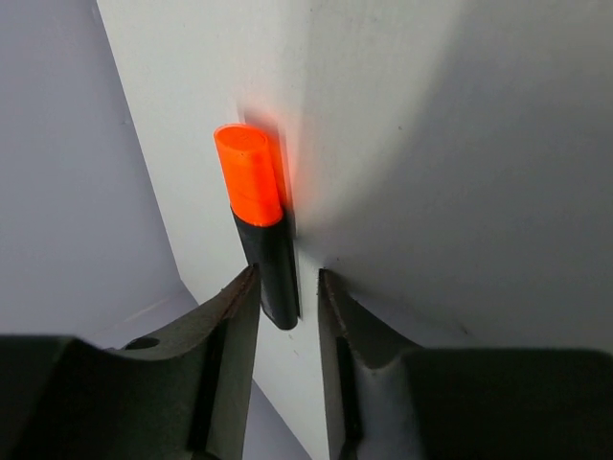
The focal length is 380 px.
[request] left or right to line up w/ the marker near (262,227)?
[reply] left
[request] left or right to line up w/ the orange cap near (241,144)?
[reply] left
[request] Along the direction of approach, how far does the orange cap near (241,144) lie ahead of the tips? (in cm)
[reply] 2.2 cm
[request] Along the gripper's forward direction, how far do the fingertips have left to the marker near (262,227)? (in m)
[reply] 0.013 m
